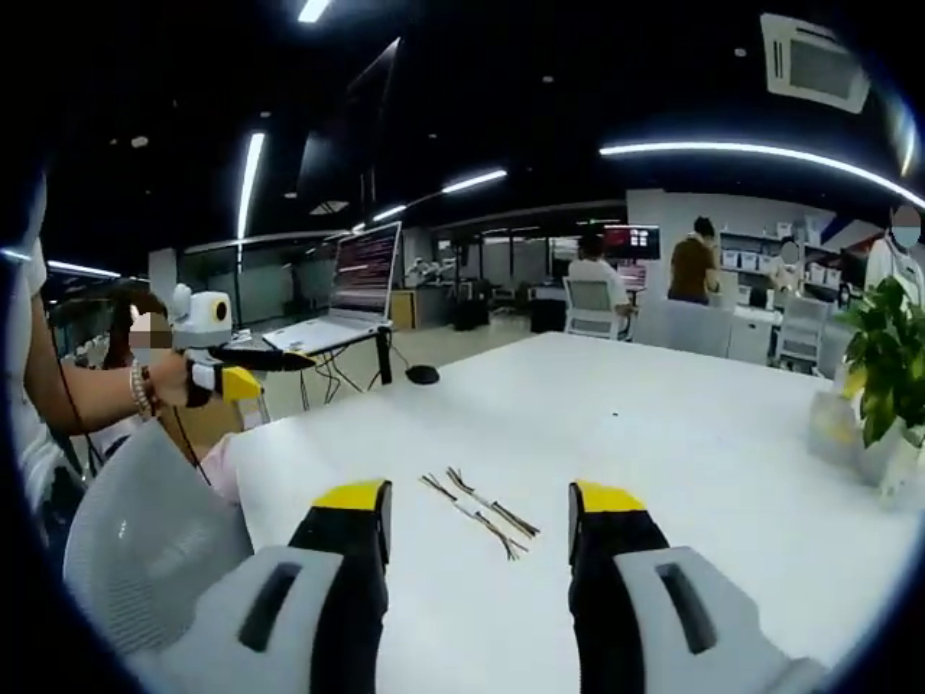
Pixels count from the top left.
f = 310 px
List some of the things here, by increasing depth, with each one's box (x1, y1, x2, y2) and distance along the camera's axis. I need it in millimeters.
black computer mouse: [406, 364, 439, 385]; 756 mm
silver laptop: [263, 221, 402, 354]; 766 mm
computer monitor: [330, 221, 400, 320]; 766 mm
white office chair: [633, 299, 733, 357]; 1123 mm
white office chair: [564, 278, 623, 340]; 2378 mm
computer monitor: [604, 224, 661, 260]; 2974 mm
white desk: [533, 285, 567, 302]; 4451 mm

